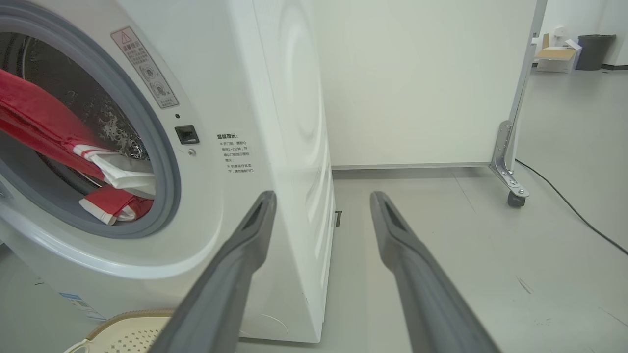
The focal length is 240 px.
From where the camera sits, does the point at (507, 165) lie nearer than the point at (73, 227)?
no
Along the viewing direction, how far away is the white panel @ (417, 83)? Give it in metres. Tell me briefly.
Somewhere near 0.769 metres.
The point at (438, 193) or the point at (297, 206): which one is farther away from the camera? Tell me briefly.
The point at (438, 193) is the more distant one.
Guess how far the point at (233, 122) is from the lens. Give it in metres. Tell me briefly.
Somewhere near 0.234 metres.
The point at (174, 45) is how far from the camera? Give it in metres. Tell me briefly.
I'd estimate 0.203 metres.
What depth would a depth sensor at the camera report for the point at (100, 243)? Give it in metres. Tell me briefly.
0.406 metres, roughly.
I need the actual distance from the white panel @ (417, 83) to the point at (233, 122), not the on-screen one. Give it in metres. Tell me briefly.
I'd say 0.719 metres.
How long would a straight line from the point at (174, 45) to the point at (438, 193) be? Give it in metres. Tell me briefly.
The distance is about 0.897 metres.
